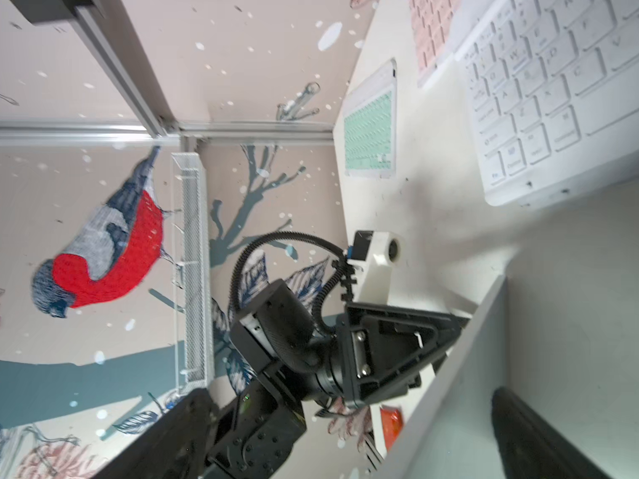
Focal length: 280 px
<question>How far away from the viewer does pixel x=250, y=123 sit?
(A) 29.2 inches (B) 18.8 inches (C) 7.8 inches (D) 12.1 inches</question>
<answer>A</answer>
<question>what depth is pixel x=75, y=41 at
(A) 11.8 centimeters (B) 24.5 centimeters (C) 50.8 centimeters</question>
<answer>C</answer>
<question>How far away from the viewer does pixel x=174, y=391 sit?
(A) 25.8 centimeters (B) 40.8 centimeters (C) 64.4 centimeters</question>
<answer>C</answer>
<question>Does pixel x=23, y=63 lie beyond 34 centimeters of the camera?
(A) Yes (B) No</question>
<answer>A</answer>
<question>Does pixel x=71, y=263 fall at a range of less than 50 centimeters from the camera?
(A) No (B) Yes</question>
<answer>A</answer>
